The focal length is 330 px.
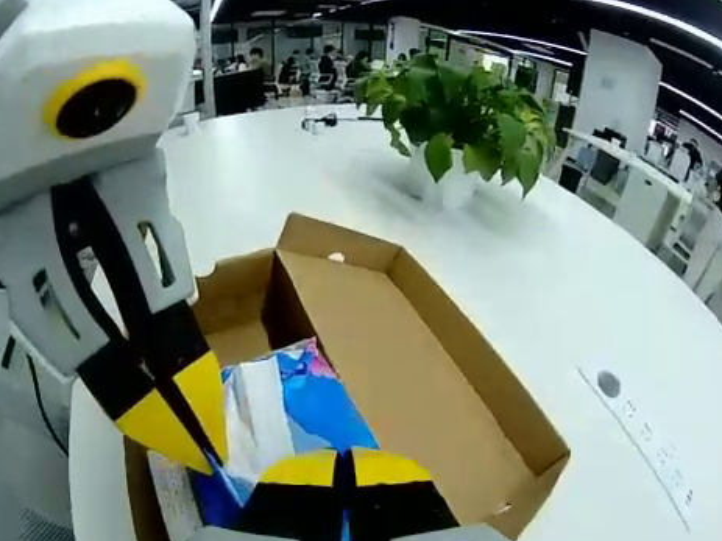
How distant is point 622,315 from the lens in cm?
41.3

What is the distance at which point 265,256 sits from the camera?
1.025 feet

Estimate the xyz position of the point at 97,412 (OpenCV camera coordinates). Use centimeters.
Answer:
(-27.3, 13.9, 23.4)

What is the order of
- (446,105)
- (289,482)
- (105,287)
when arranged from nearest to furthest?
1. (289,482)
2. (105,287)
3. (446,105)

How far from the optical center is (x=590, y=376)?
0.319 metres

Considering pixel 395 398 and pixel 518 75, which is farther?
pixel 518 75

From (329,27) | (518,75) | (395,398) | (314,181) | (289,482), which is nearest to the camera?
(289,482)

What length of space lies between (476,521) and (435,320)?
0.213 metres

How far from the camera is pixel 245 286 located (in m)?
0.321

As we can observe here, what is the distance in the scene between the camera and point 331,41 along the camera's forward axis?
5.329 m

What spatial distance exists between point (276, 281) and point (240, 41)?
21.312 ft

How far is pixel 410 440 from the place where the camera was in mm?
186

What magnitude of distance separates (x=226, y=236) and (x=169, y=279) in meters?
0.421

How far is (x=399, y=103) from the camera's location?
1.660ft

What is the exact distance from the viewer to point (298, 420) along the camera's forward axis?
125 mm

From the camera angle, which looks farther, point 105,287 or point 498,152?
point 498,152

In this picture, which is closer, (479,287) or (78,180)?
(78,180)

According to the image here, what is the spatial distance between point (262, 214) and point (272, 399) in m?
0.474

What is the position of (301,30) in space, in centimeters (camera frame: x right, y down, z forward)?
(-104.7, -468.0, 502.6)

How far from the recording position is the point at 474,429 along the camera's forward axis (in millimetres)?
230

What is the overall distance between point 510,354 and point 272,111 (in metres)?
1.482

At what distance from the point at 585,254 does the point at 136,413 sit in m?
0.705

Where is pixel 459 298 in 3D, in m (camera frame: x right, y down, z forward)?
(0.128, 0.035, 0.414)
